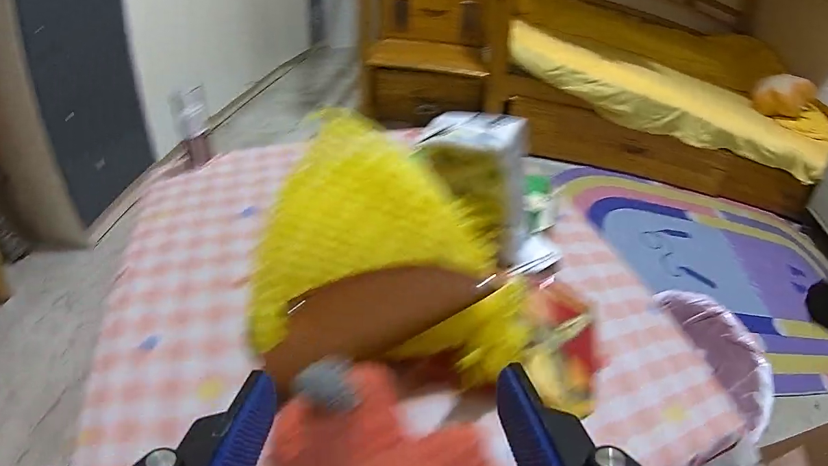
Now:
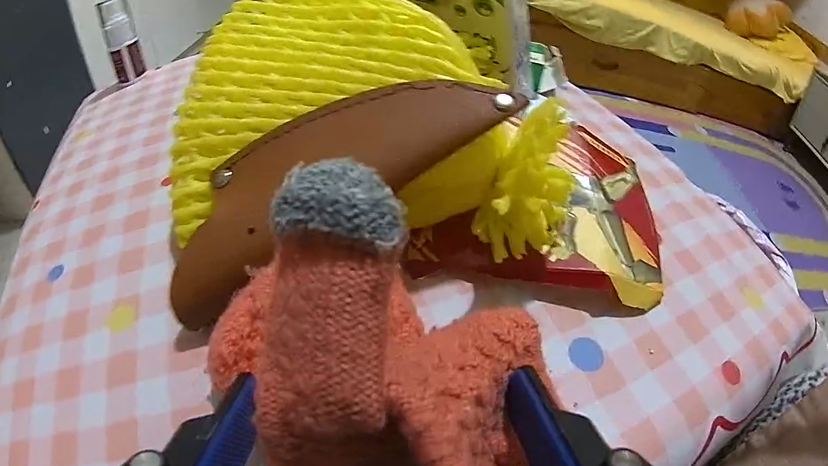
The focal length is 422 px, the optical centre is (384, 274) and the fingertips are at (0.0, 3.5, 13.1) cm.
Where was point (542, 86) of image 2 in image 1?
[537, 226]
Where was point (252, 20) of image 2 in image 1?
[313, 186]
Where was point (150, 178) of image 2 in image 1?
[225, 276]
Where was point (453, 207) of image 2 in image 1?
[445, 345]
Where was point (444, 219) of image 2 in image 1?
[439, 351]
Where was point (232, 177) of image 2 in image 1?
[298, 312]
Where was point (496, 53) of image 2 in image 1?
[496, 215]
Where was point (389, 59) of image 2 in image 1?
[407, 240]
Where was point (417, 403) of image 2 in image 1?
out of view
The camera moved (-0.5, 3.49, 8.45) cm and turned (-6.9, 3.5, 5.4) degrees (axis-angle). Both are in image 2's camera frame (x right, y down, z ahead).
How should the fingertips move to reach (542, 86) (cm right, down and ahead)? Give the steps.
Same point in image 1: (537, 226)
Lens distortion: too large to triangulate
Estimated depth ≈ 24.8 cm
Right of the camera ≈ 10.5 cm
Down from the camera ≈ -12.6 cm
From the fingertips = (right, down, depth) - fingertips = (10.5, -12.6, 24.8) - (0.0, 3.5, 13.1) = (10.5, -16.1, 11.7) cm
Between the fingers? no
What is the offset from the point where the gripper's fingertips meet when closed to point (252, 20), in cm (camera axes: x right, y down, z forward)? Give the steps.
Same point in image 1: (313, 186)
Lens distortion: too large to triangulate
Estimated depth ≈ 16.3 cm
Right of the camera ≈ -6.1 cm
Down from the camera ≈ -11.8 cm
From the fingertips = (right, down, depth) - fingertips = (-6.1, -11.8, 16.3) - (0.0, 3.5, 13.1) = (-6.1, -15.3, 3.2) cm
Between the fingers? no
